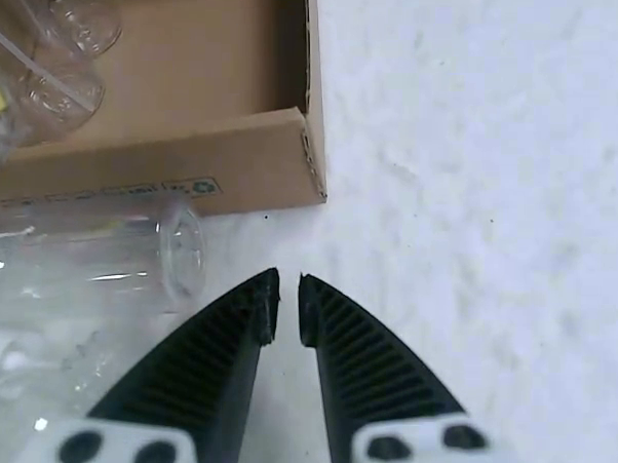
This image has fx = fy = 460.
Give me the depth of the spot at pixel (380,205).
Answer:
7.0 in.
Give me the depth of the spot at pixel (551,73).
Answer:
7.6 in.
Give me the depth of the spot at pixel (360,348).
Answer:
4.2 in.
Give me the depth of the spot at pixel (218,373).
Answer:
3.8 in.
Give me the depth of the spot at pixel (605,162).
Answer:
6.7 in.
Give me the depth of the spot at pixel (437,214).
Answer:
6.8 in.
